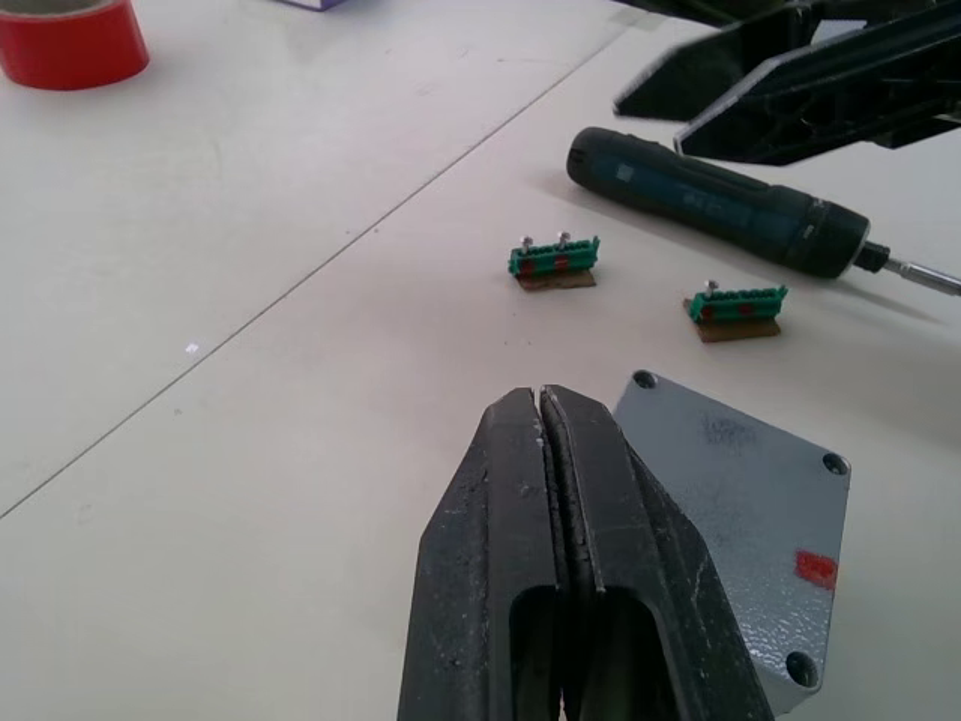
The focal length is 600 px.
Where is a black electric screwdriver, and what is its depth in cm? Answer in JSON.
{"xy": [707, 203], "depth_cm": 31.4}
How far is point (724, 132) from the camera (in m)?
0.167
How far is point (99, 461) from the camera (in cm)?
21.7
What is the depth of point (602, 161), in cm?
33.2
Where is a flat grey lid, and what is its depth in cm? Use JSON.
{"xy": [735, 479], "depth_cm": 16.6}
